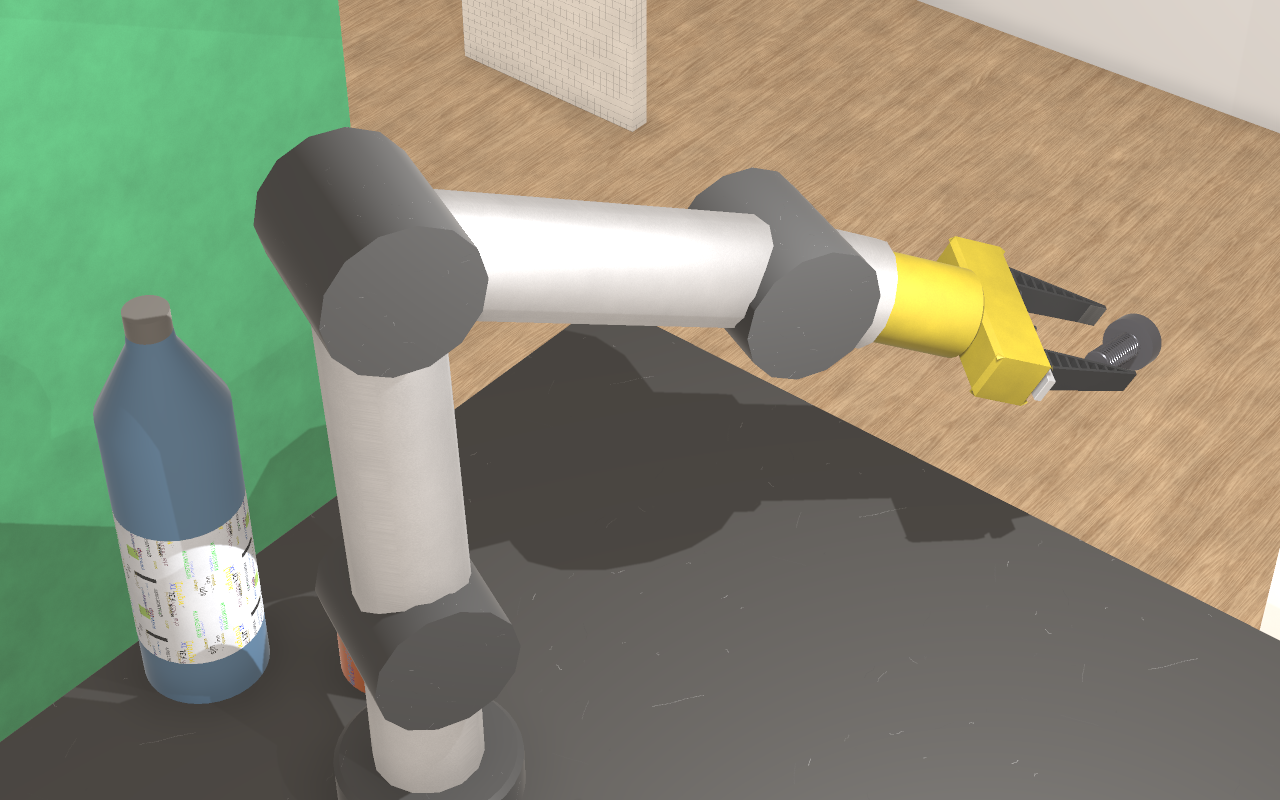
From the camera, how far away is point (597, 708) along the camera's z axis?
158.0cm

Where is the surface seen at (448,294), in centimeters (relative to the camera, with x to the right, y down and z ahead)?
(-10.2, -5.6, 121.3)

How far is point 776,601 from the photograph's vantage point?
1659mm

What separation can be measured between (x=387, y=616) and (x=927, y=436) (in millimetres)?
1668

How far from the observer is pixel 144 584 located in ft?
4.979

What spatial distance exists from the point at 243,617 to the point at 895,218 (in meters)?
1.924

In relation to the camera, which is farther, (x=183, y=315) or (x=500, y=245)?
(x=183, y=315)

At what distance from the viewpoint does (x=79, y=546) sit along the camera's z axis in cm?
201.3

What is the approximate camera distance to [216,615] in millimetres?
1535

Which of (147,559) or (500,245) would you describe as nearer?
(500,245)

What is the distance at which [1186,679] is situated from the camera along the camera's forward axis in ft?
5.247

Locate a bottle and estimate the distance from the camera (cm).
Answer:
(181, 512), 147.0 cm

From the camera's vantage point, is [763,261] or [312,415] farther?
[312,415]

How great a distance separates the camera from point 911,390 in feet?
9.921

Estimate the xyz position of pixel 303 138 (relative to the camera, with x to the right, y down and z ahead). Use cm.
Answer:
(-29.8, -23.1, 202.3)

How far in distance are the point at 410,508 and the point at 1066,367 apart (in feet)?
1.546

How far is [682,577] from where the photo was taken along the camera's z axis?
5.505 feet

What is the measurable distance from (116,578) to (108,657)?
86 millimetres
